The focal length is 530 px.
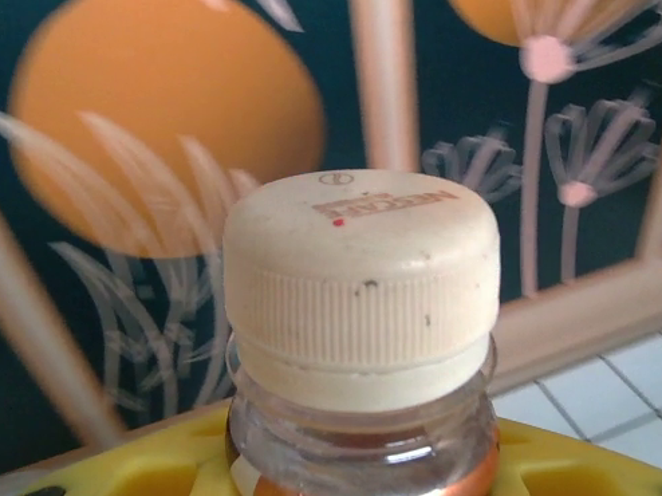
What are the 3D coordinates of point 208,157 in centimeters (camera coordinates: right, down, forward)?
(-10.0, -7.4, 43.7)

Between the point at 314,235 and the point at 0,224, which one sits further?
the point at 0,224

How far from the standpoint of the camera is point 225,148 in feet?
1.433

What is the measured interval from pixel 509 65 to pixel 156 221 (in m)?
0.342

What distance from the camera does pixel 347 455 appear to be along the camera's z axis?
0.215 feet

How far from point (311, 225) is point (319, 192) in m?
0.014

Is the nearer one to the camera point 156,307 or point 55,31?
point 55,31

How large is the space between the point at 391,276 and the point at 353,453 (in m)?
0.023

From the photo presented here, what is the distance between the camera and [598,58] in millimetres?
494

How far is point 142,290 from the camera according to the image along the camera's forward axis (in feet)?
1.600

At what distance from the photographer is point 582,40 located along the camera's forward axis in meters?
0.479

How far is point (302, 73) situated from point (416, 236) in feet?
1.263

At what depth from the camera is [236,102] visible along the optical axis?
419 mm

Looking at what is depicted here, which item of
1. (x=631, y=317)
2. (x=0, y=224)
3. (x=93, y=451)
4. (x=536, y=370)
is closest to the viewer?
(x=0, y=224)

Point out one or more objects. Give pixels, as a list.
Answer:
- small clear bottle (361,317)

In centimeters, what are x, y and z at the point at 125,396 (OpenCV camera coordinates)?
(-21.0, 15.1, 54.9)

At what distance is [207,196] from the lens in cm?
45.5

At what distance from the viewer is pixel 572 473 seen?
7.0 centimetres
